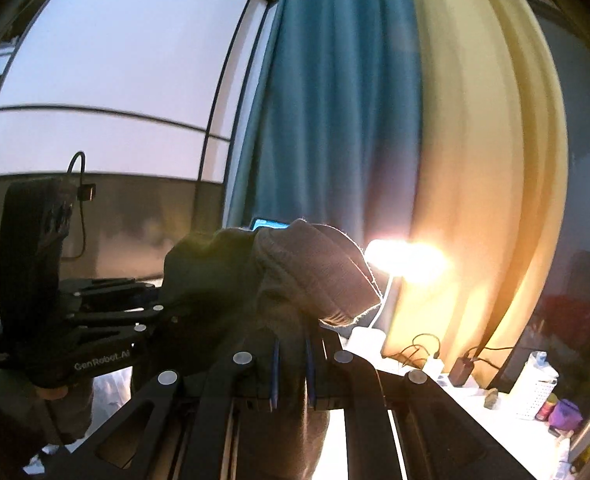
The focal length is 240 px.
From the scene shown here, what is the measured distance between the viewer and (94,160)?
322 millimetres

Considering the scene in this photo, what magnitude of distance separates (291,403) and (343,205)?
1.825 feet

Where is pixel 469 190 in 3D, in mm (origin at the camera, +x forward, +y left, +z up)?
(399, -367, 107)

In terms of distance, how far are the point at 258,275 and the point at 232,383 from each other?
63mm

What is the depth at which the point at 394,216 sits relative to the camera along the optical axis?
503mm

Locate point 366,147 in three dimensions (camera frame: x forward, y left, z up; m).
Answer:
(0.523, -0.171, 0.221)

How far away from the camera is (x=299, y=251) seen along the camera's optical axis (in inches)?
4.13

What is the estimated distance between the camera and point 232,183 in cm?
66.3

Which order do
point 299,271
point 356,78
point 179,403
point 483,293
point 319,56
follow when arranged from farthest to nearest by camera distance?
1. point 319,56
2. point 356,78
3. point 483,293
4. point 299,271
5. point 179,403

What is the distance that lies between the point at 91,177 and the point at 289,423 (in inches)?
20.02

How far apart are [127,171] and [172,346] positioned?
0.46m

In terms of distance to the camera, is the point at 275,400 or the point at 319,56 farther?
the point at 319,56

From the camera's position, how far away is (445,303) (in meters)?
0.47

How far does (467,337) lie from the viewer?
0.44 metres

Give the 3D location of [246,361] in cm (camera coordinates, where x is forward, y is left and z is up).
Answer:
(7.0, 1.6, -4.0)

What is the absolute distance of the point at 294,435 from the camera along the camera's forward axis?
2.70 inches

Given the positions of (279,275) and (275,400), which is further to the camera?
(279,275)

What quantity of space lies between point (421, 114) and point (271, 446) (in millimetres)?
627

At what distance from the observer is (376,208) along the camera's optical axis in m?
0.53

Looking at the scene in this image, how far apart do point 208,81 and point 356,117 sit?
0.39 meters

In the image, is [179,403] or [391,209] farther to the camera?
[391,209]

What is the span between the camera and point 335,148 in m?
0.60

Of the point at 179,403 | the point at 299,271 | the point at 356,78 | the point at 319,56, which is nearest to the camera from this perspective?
the point at 179,403
